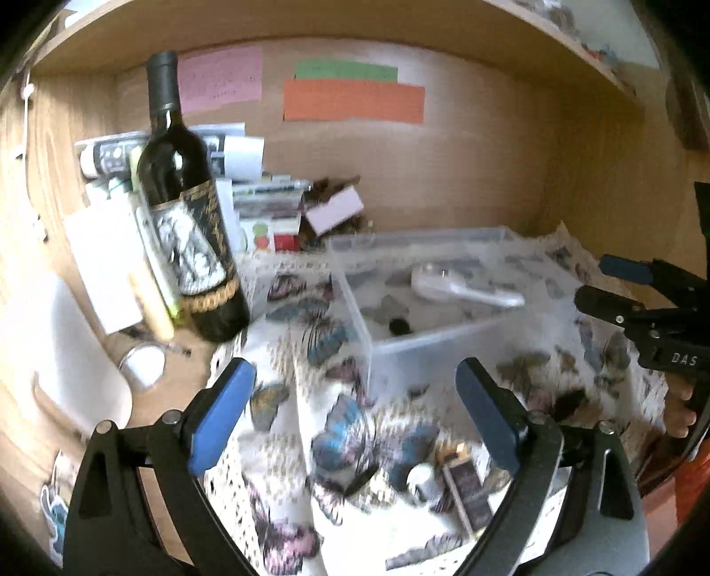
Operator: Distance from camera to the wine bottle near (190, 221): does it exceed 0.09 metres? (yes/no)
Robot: Yes
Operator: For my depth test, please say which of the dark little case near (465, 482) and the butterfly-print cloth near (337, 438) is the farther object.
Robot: The butterfly-print cloth
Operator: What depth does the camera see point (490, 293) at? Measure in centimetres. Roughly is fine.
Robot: Approximately 30 centimetres
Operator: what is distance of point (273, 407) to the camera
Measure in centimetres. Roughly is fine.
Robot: Approximately 20 centimetres
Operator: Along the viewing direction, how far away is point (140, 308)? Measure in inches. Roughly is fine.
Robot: Approximately 9 inches
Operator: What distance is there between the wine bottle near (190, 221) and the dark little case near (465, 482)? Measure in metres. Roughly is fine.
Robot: Approximately 0.28 metres
